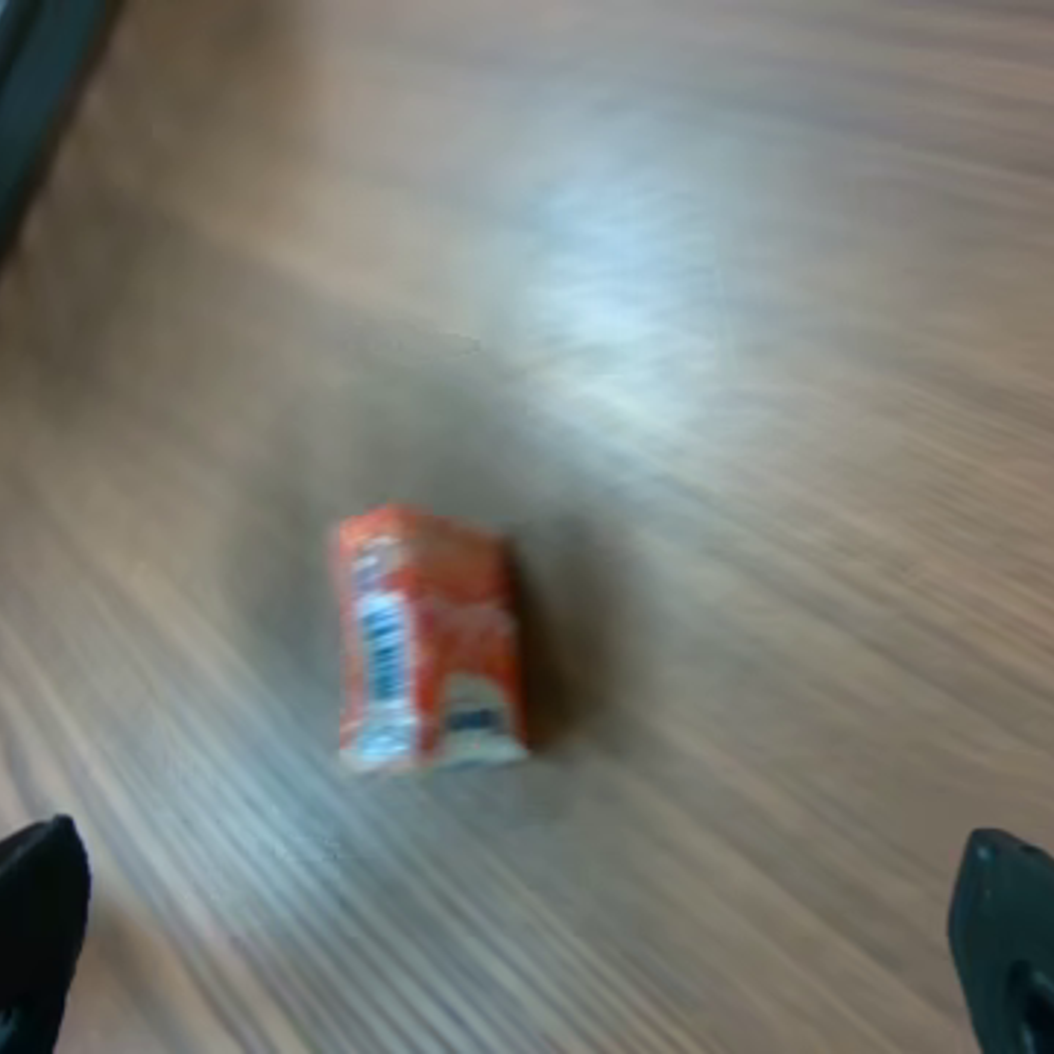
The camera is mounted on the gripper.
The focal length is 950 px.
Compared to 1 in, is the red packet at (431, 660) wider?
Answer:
yes
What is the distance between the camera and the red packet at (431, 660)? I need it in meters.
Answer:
approximately 0.261 m
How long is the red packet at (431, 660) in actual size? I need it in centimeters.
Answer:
approximately 7.1 cm
